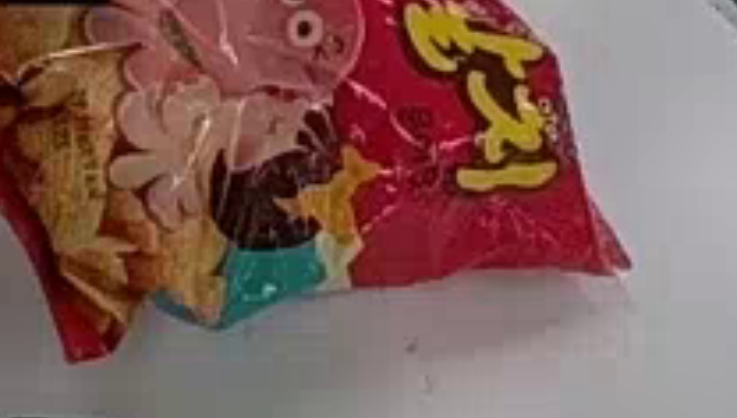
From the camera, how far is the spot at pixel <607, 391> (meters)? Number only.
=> 0.27
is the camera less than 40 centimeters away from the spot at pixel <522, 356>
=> Yep
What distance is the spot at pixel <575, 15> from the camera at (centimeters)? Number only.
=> 46
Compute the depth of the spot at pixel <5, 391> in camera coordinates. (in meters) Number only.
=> 0.20
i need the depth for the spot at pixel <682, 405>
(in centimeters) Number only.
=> 28
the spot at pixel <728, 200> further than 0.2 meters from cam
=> Yep
